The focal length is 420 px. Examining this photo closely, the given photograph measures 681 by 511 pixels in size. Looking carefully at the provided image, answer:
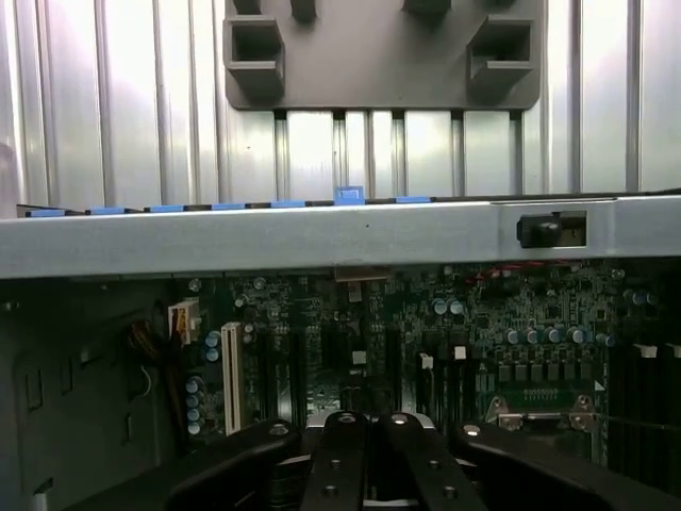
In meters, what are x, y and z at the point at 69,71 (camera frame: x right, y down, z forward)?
(-0.190, -0.133, 0.291)

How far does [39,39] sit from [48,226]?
0.256m

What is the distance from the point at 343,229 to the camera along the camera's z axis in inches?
4.67

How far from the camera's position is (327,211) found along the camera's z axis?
0.389 feet

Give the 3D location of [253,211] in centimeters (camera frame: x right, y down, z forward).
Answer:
(-2.4, -1.4, 11.9)

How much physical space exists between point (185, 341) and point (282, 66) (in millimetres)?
188

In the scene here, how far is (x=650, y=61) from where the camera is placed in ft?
0.933

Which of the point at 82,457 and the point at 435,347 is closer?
the point at 82,457

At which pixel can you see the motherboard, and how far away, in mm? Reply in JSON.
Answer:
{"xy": [479, 330], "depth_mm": 274}

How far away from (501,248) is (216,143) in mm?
231

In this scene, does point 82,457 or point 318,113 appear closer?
point 82,457

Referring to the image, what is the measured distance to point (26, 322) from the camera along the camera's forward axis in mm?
150

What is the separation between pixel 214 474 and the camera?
0.084 m

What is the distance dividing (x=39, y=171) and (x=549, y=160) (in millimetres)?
358

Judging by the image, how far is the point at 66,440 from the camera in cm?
17.1

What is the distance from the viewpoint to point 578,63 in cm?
28.6

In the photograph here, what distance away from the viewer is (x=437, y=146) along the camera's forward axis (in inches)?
11.43

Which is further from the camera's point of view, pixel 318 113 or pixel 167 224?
pixel 318 113
